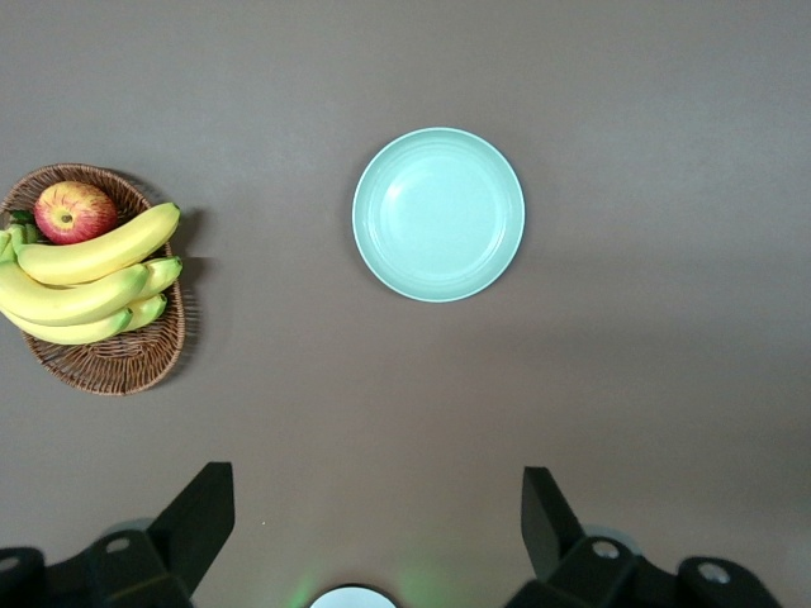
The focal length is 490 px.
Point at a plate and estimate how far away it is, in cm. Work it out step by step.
Position in the image: (437, 208)
Edge pixels: (438, 128), (438, 302)
Size in pixels = 302 - 128 = 174 px
Actual size: about 19.9 cm
Depth = focal length * actual size / size in pixels = 490 * 19.9 / 174 = 56.0 cm
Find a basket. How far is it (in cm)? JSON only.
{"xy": [124, 364], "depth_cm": 62.5}
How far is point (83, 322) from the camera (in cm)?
52.6
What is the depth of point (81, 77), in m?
0.559
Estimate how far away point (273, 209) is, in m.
0.592
